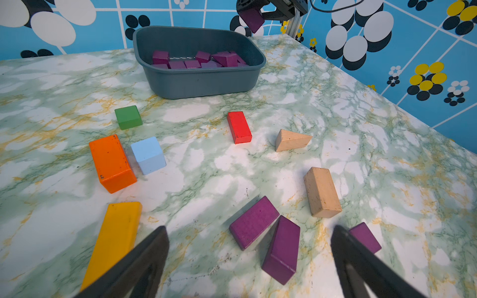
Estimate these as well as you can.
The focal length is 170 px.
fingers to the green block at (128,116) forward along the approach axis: 18.2 cm
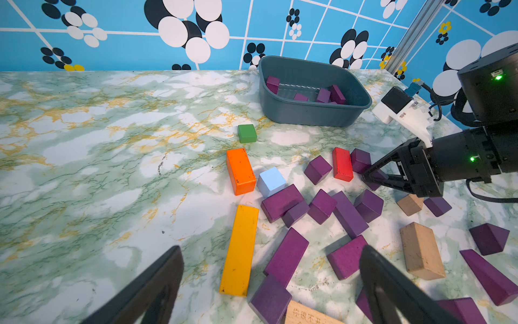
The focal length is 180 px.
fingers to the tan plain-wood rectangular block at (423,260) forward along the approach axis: 8.7 cm
